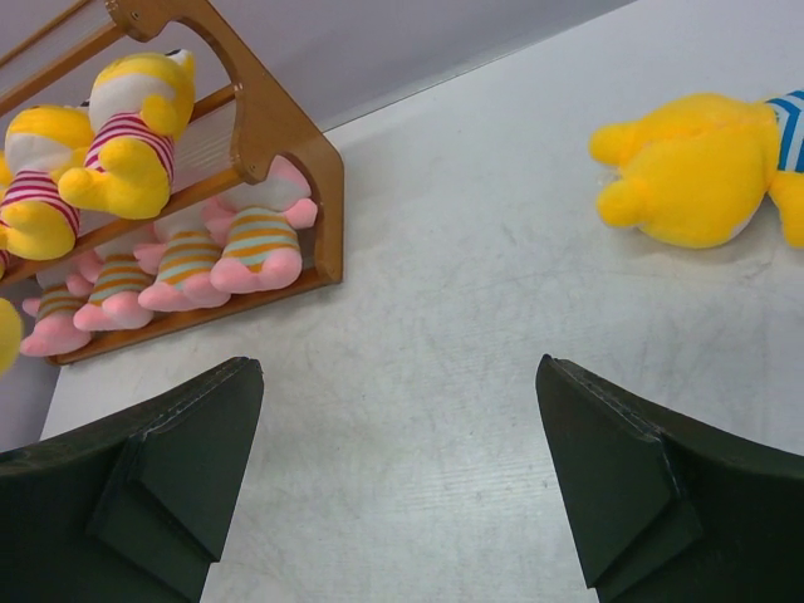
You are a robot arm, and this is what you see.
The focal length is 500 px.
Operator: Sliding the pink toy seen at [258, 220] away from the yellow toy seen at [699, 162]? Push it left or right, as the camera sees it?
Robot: left
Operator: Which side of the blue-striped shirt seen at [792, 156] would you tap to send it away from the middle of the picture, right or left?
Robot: left
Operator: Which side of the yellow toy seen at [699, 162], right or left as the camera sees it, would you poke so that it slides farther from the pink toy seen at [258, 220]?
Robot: left
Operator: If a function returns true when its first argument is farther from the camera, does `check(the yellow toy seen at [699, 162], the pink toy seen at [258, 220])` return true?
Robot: no
